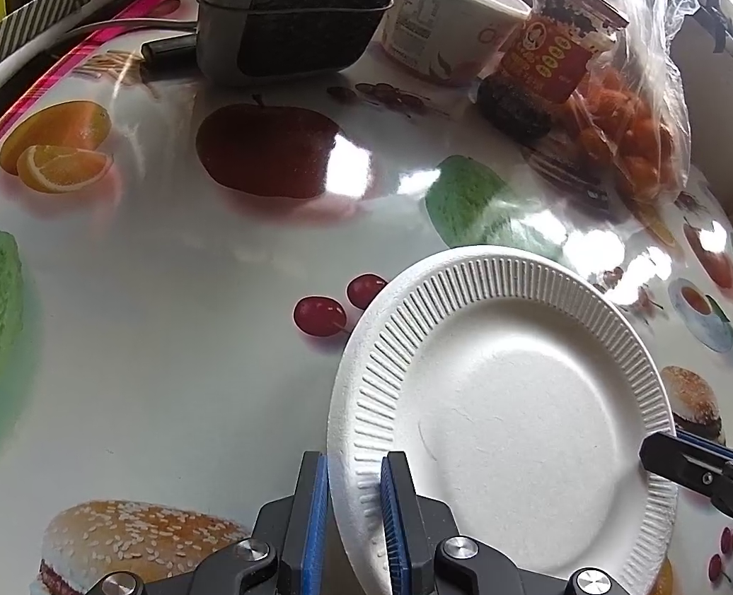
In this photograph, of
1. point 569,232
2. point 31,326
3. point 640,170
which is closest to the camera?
point 31,326

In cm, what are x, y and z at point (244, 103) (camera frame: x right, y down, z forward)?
(-6.9, -11.5, 22.9)

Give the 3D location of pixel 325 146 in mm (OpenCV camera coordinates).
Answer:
(-21, -83, 227)

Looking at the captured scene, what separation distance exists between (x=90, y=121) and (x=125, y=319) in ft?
0.430

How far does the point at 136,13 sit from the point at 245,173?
23.9 cm

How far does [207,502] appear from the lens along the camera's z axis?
12.1 centimetres

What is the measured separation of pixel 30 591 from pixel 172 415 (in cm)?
8.4

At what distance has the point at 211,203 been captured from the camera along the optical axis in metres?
0.183

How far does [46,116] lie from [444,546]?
0.273 metres

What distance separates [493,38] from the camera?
27.8 cm

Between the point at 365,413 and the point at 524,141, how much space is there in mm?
272

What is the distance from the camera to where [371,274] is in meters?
0.189

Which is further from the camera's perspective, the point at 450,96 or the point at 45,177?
the point at 450,96

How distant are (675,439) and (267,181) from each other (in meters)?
0.223

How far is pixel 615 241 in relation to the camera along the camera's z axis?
28.3 cm

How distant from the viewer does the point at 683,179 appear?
31.9 centimetres

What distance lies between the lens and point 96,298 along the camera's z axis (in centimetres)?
14.3

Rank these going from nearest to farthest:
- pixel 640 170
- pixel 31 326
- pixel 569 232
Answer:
1. pixel 31 326
2. pixel 569 232
3. pixel 640 170

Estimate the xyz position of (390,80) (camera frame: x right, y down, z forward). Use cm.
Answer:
(1.8, -16.2, 29.3)

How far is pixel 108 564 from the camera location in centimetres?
10.0

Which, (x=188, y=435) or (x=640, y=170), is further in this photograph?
(x=640, y=170)

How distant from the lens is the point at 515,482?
5.70 inches
